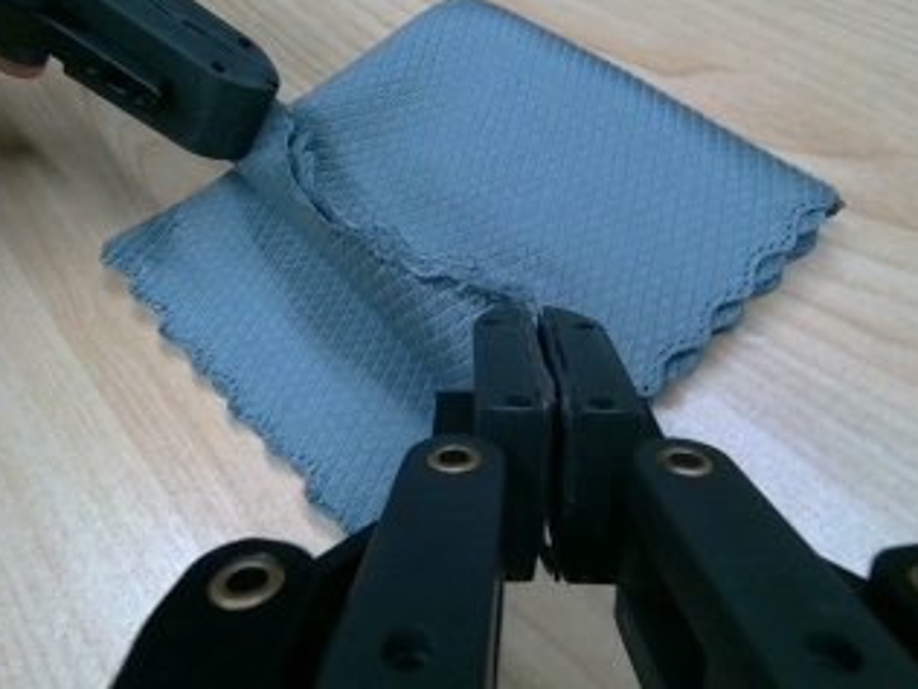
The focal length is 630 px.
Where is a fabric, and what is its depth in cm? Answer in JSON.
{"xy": [483, 172], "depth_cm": 15.3}
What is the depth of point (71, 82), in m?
0.207
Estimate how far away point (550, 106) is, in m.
0.161
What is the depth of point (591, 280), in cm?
12.6
